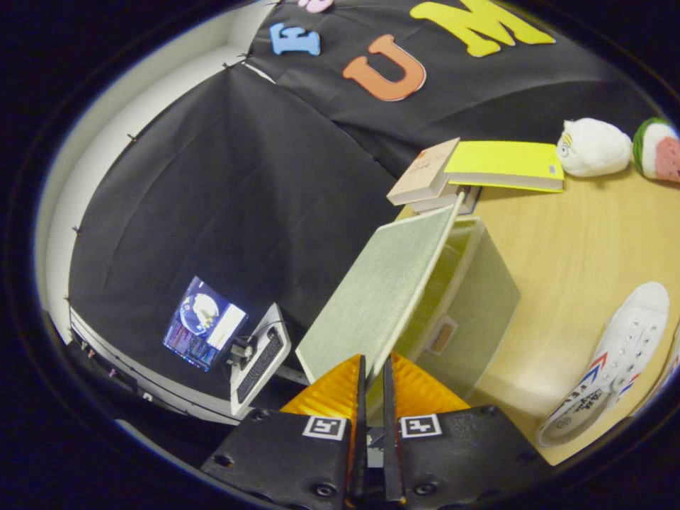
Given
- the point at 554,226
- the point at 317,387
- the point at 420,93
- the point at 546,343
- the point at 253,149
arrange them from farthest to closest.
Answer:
1. the point at 253,149
2. the point at 420,93
3. the point at 554,226
4. the point at 546,343
5. the point at 317,387

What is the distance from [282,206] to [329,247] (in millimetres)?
327

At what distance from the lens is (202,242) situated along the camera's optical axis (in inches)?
38.27

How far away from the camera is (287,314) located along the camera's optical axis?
44.33 inches

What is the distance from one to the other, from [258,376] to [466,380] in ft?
2.61

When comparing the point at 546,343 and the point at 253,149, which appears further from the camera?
the point at 253,149

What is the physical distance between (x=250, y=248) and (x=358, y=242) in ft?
1.76

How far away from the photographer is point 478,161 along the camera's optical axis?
0.39 m

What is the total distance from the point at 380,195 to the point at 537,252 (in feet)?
2.96

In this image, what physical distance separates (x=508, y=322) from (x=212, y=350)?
119.3 centimetres

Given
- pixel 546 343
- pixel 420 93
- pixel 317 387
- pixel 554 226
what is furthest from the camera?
pixel 420 93

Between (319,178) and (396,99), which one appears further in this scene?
(319,178)

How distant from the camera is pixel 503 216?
0.38 meters

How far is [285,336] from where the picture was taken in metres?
0.79

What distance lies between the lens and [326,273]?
1142 mm

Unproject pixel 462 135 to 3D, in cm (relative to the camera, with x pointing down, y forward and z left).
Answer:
(-48.4, 59.9, -40.2)

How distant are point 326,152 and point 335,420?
1.15 m

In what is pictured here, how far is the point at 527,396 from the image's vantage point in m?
0.14

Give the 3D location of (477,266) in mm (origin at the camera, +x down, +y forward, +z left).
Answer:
(13, 200, -138)

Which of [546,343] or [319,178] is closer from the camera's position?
[546,343]

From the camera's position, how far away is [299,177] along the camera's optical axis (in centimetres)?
102.8

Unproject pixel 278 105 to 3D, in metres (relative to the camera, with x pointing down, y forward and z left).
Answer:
(-0.904, 0.920, 0.373)

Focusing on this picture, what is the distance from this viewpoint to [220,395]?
1023 millimetres
